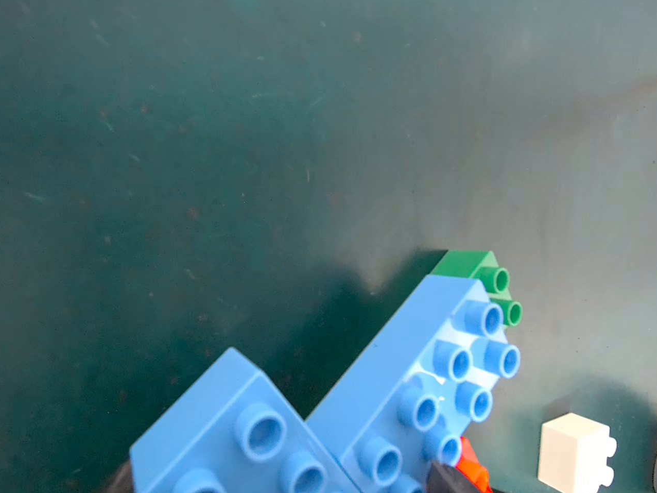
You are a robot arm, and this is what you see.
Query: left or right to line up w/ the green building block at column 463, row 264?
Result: right
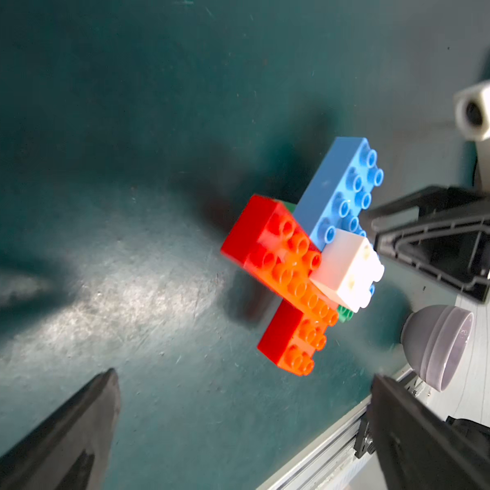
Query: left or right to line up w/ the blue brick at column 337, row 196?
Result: right
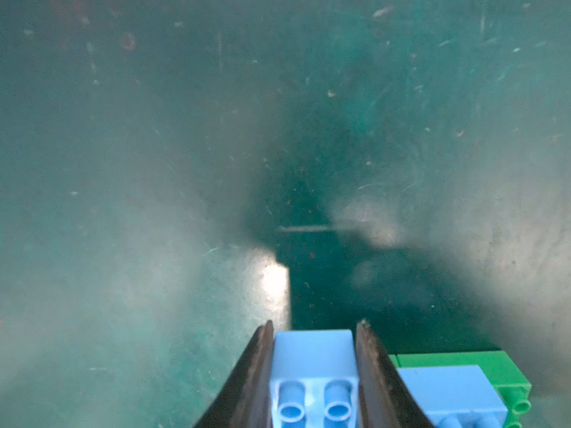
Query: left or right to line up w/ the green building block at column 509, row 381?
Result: right
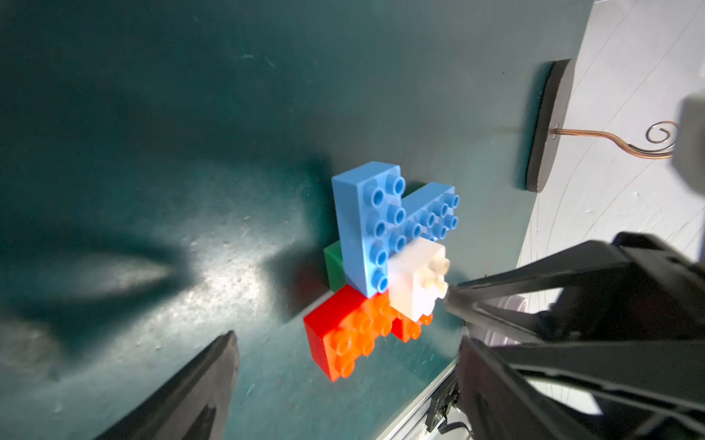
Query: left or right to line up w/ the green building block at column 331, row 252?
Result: left
